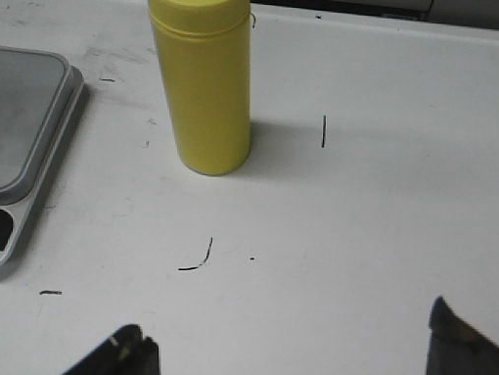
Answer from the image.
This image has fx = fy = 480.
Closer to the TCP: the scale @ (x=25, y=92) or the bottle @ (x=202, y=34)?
the bottle

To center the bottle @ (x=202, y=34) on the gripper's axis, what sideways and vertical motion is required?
5.1 cm to the left, 7.5 cm up

